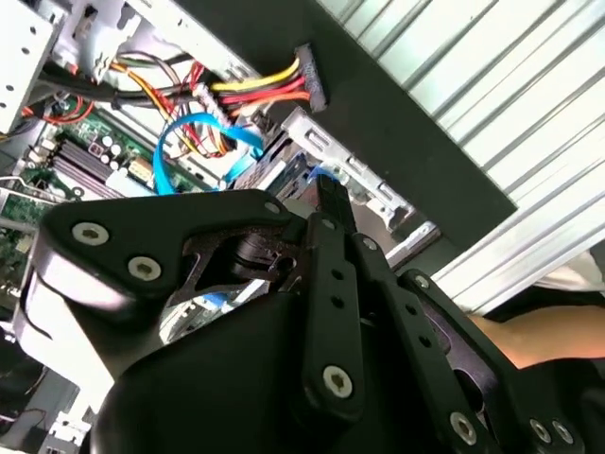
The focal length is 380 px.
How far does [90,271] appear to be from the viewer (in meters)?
0.066

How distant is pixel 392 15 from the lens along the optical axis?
29.7 centimetres

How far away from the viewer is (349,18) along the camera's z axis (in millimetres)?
297

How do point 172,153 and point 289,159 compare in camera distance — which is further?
point 172,153

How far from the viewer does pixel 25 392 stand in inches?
13.64

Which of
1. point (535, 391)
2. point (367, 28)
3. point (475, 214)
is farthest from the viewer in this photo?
point (367, 28)

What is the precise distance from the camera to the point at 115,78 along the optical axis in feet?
0.963

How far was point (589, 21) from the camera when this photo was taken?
0.987 feet

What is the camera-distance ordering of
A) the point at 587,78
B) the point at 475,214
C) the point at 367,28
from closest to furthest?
the point at 475,214, the point at 367,28, the point at 587,78

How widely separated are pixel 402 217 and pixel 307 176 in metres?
0.056

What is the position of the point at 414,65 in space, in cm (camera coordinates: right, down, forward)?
(9.7, -13.7, 31.8)

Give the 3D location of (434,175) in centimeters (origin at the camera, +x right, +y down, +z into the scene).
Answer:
(6.5, -2.4, 18.1)

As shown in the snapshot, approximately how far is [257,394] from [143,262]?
0.109ft

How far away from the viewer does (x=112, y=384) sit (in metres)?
0.064

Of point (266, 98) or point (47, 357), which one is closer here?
point (47, 357)

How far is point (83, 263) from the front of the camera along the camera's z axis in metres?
0.066

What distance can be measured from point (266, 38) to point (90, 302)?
0.121m

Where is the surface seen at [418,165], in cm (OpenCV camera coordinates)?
(5.6, -2.8, 17.8)

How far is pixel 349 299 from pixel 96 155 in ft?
1.048

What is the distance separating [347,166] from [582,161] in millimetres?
317

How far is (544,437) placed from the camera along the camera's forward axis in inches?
3.14

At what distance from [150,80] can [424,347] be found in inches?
12.32

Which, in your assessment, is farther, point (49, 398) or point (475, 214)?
point (49, 398)
